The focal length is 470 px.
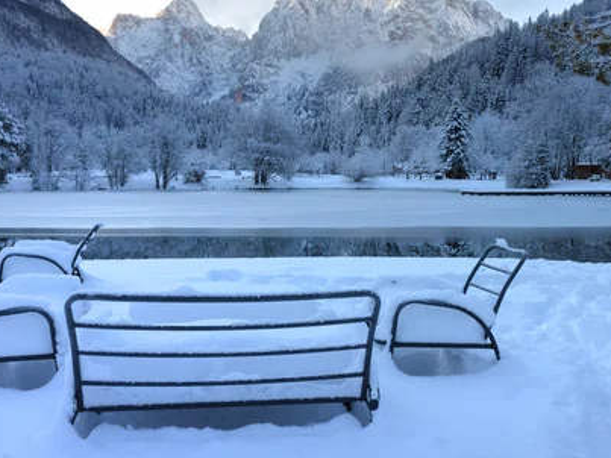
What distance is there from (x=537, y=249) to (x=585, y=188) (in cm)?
3491

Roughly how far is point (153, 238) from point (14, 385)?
986 centimetres

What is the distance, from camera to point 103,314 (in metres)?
3.96

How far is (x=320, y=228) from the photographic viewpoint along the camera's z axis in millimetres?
14810

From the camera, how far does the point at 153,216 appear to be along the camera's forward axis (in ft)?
60.3

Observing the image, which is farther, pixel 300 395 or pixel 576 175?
pixel 576 175

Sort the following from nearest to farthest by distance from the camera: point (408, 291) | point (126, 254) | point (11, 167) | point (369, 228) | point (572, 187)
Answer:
1. point (408, 291)
2. point (126, 254)
3. point (369, 228)
4. point (572, 187)
5. point (11, 167)

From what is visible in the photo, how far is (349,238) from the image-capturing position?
41.7 feet

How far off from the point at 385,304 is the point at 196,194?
3171 cm

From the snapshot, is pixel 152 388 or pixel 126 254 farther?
pixel 126 254

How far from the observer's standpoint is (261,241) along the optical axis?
12167mm

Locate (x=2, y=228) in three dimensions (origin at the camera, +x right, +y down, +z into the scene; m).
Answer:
(-9.46, -0.03, 14.33)

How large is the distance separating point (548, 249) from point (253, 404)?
1064 cm

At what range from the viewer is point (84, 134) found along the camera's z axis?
64.3 meters

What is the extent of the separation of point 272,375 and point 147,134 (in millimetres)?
53783

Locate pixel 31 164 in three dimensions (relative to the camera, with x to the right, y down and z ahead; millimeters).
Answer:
(-30458, -7150, 50774)

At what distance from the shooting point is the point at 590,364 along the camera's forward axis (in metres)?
3.45

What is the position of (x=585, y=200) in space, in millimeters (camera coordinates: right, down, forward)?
(16402, -1680, 28191)

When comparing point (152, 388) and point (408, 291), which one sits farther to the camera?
point (408, 291)

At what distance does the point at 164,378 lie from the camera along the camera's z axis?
7.86ft

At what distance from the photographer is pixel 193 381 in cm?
223

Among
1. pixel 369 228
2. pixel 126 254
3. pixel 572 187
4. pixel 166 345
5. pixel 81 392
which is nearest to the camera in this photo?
pixel 81 392

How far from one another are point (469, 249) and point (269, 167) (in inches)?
1537
